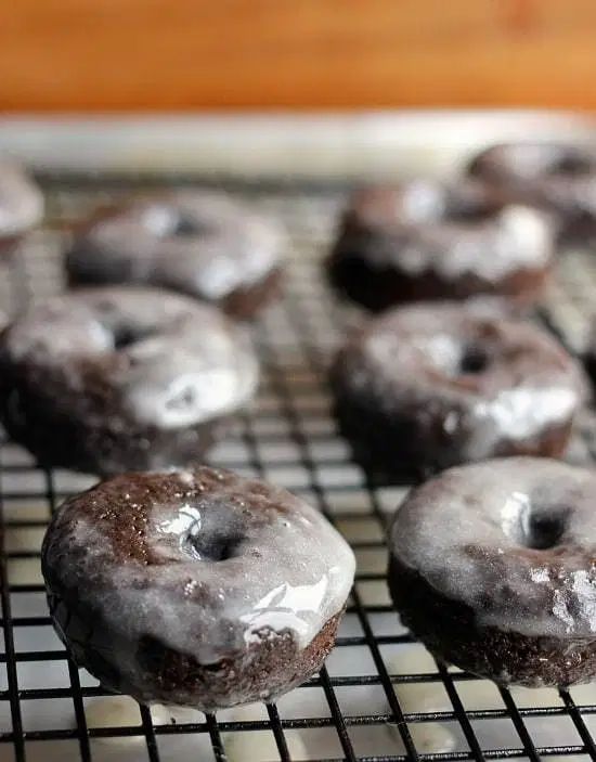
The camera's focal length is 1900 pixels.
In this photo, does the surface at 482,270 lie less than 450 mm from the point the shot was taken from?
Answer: no
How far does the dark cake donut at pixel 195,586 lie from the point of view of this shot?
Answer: Close to 456 mm.
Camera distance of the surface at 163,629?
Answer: Somewhere near 452 mm.
